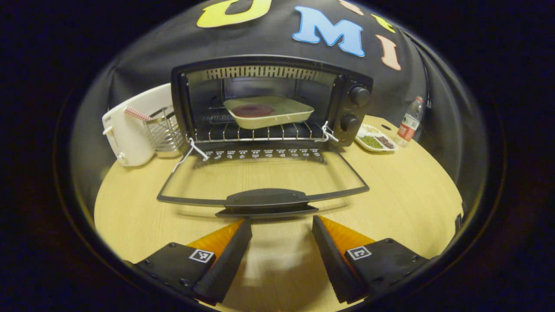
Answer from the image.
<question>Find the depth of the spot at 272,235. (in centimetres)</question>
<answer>14.7 centimetres</answer>
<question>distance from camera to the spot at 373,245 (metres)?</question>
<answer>0.061 metres</answer>
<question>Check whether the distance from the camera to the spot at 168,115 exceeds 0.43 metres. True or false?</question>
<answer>False</answer>
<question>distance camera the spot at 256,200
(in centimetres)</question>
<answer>14.4 centimetres</answer>
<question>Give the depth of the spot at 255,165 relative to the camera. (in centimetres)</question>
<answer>25.0 centimetres</answer>
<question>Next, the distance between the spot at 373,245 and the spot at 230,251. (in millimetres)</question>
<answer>104 millimetres</answer>
